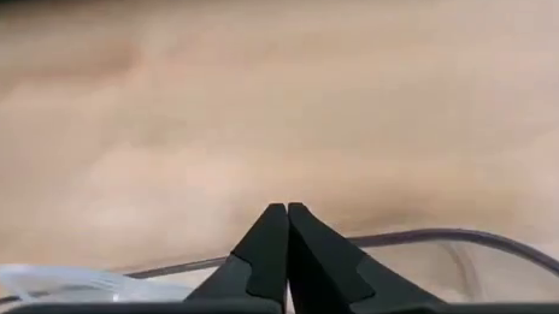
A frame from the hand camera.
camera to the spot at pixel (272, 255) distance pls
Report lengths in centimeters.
7.4 centimeters.
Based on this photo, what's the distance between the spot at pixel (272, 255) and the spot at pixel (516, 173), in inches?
Around 5.5 inches.
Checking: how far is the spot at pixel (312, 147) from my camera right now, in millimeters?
The depth is 195 millimeters.
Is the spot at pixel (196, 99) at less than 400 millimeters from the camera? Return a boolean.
True
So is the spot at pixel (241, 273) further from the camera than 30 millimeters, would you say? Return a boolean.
True
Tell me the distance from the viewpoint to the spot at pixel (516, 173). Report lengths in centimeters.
The camera is 17.1 centimeters from the spot at pixel (516, 173).
